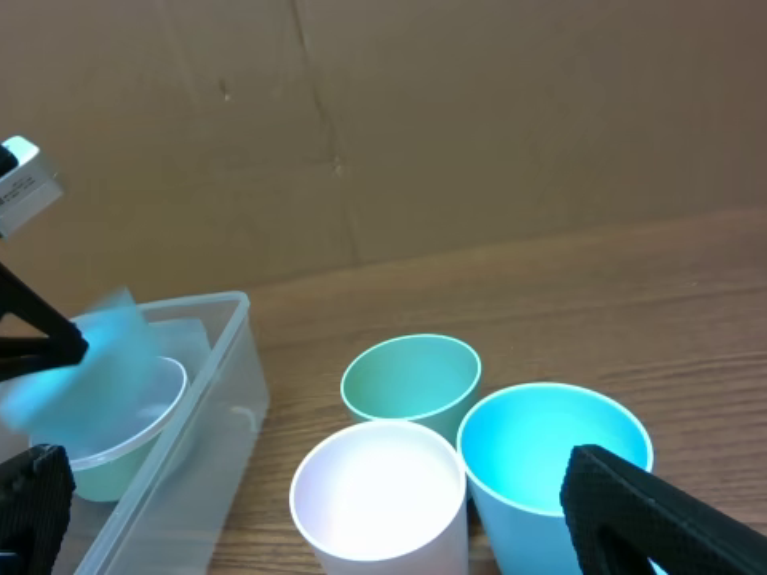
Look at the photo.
Suppose a robot drags the container near x=149, y=534 a little to the left. Relative to the image, is that away from the centre or toward the centre?
Answer: away from the centre
If you slide a card upward over the picture from the bottom, which of the white cup near x=381, y=481 or the green cup near x=413, y=380 disappears sooner?
Answer: the white cup
To back away from the container near x=149, y=534, should the gripper move toward the right or left side of the image?
Answer: right
A graduated filter darkens the photo progressively toward its bottom edge. Which of the white cup near x=381, y=481 or the green cup near x=413, y=380 gets darkened more?
Answer: the white cup
